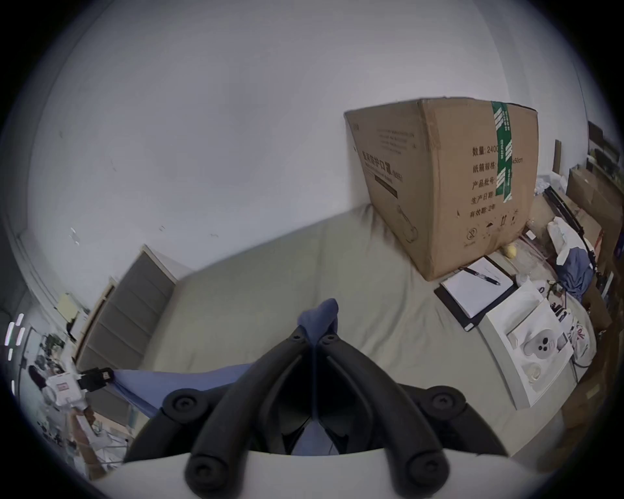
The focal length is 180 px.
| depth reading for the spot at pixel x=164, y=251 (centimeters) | 105.4 |
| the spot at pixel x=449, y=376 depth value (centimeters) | 28.2 |
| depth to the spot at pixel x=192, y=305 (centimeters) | 86.1 |
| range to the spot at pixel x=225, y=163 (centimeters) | 79.6 |
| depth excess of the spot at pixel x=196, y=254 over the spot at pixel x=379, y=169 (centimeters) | 46.9 |
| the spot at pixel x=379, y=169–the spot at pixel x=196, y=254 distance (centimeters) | 118.1 |
